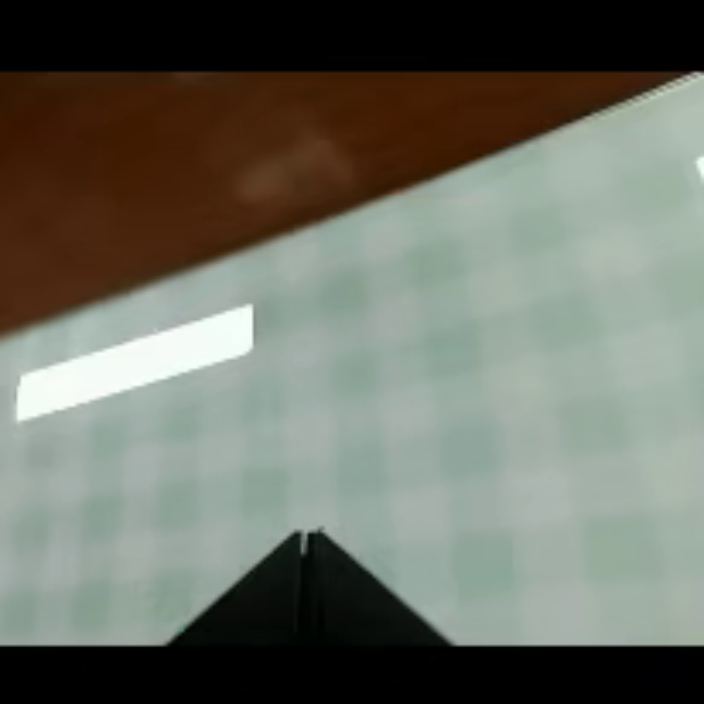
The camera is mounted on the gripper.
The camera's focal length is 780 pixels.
How much farther off is point x=319, y=299 than point x=292, y=603? Use a full sentence. Answer: Depth-wise, point x=319, y=299 exceeds point x=292, y=603 by 458 millimetres.
Tell me which of point x=83, y=613 and point x=449, y=606 is more distant from the lens. Use a full sentence. Answer: Of point x=83, y=613 and point x=449, y=606, the more remote from the camera is point x=83, y=613.
depth of point x=651, y=299
Use a full sentence. Answer: Point x=651, y=299 is at a depth of 496 millimetres.
